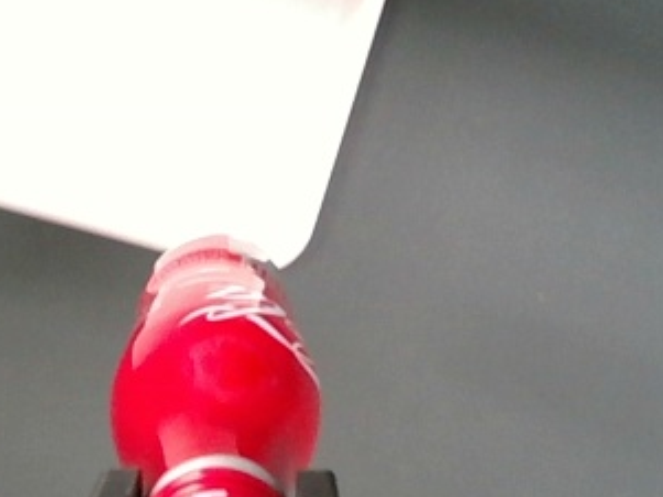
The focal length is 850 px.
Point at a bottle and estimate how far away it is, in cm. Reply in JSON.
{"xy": [214, 412], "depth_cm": 15.5}
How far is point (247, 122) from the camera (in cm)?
48.6
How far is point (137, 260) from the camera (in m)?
0.502
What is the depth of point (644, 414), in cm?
53.8
